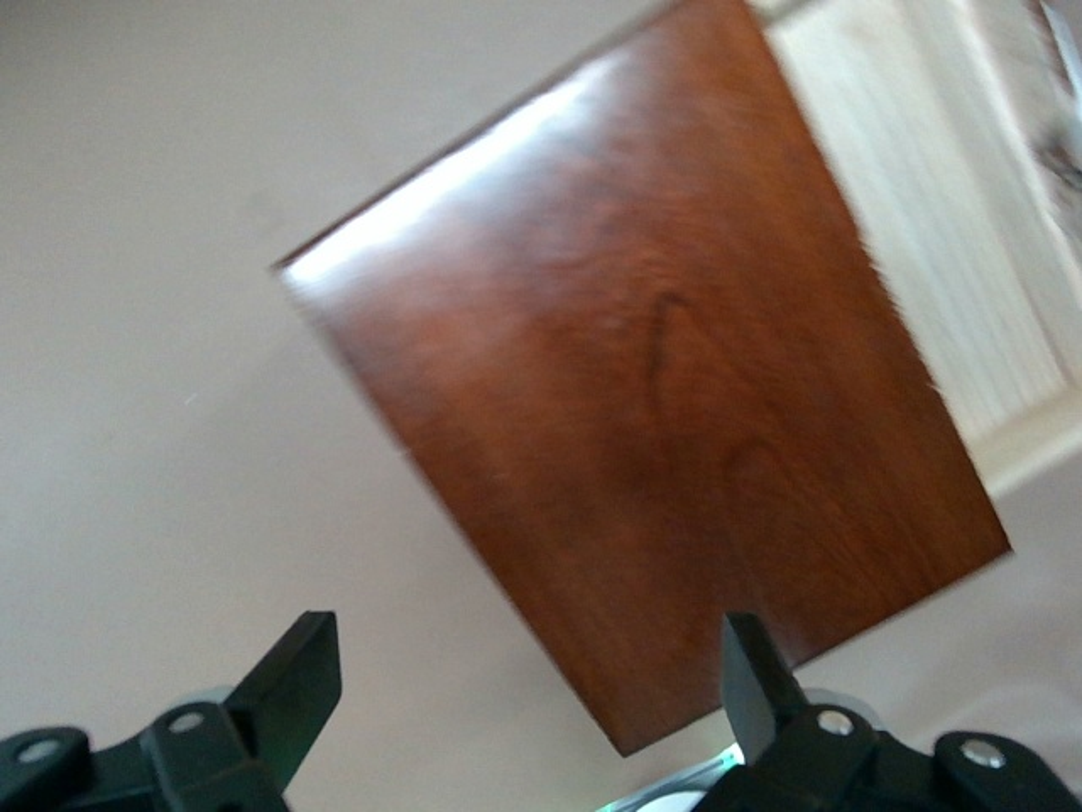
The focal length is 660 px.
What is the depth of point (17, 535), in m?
0.576
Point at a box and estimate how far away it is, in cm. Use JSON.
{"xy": [677, 423], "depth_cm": 34.2}
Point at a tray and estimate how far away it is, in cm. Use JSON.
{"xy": [947, 237], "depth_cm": 40.4}
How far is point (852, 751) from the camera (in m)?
0.098
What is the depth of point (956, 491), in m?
0.354
